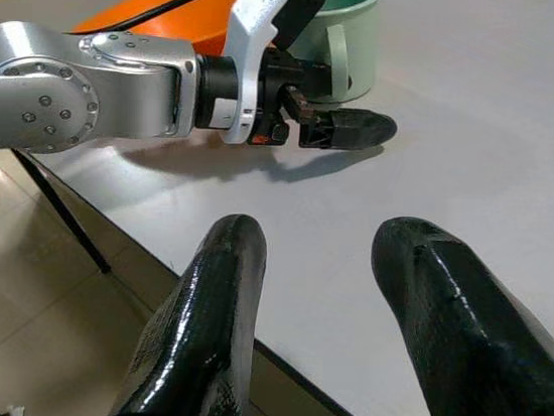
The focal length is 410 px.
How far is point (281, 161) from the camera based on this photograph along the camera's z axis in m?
0.329

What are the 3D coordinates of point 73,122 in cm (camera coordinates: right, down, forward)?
(-11.6, -4.9, 23.7)

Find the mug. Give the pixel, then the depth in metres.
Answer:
(347, 31), 0.321 metres

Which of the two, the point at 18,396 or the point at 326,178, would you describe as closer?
the point at 326,178

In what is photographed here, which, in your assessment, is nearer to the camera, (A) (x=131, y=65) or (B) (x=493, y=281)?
(B) (x=493, y=281)

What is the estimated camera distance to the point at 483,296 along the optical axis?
6.4 cm

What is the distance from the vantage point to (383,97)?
1.223 ft

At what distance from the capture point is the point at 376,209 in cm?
27.6

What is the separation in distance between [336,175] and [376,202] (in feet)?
0.132

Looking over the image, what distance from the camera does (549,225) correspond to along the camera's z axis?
0.243m

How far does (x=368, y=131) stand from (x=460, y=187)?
7.4 cm

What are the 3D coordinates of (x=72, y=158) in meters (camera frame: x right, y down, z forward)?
(-0.187, -0.045, 0.381)

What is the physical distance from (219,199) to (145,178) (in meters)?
0.075

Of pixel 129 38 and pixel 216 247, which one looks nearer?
pixel 216 247

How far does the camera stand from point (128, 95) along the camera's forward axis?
24.6cm

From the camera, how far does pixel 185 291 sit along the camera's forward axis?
68mm

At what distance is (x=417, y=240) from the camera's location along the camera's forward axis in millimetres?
82

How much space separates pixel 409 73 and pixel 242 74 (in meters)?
0.208
